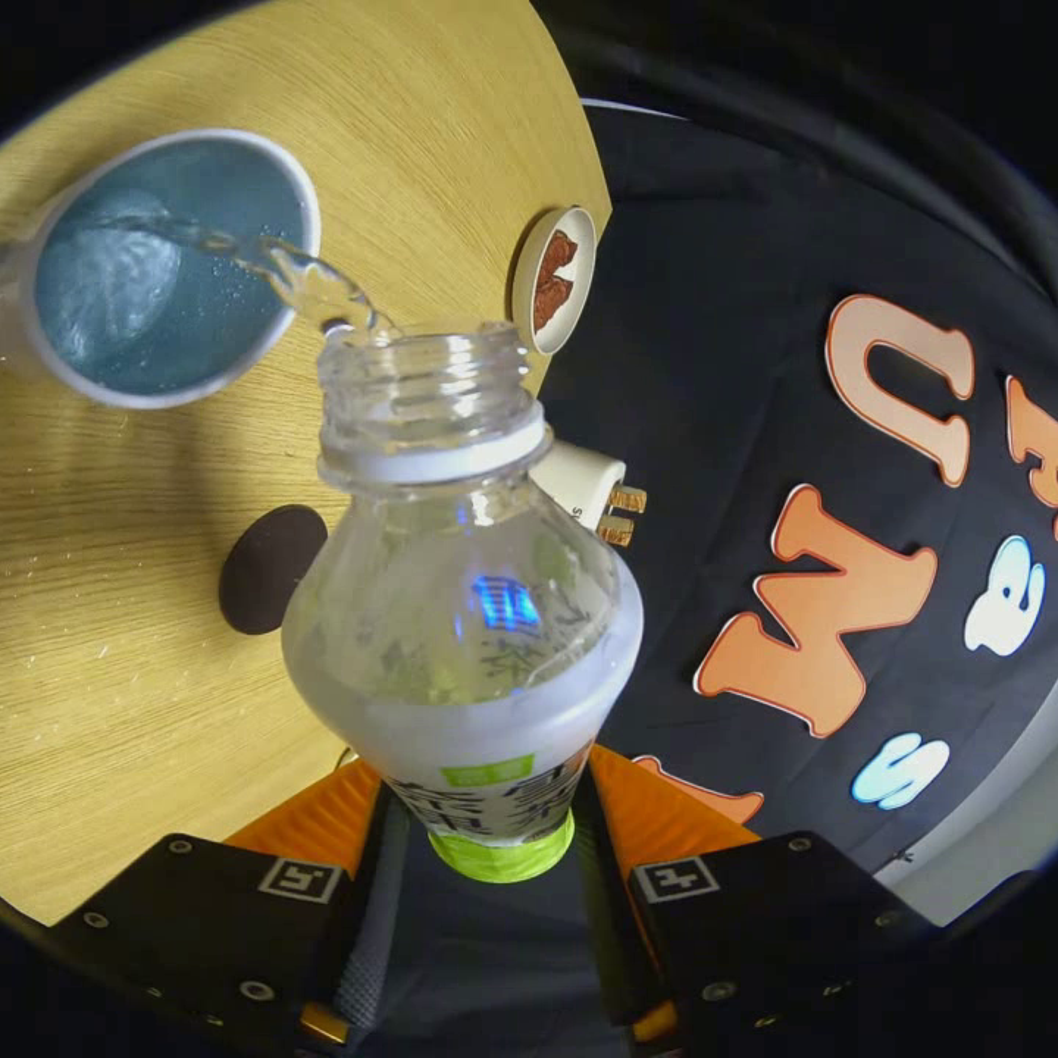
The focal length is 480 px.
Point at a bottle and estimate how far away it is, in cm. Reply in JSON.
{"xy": [459, 634], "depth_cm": 6.9}
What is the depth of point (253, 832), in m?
0.087
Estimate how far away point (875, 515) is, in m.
0.525
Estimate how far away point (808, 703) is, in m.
0.562
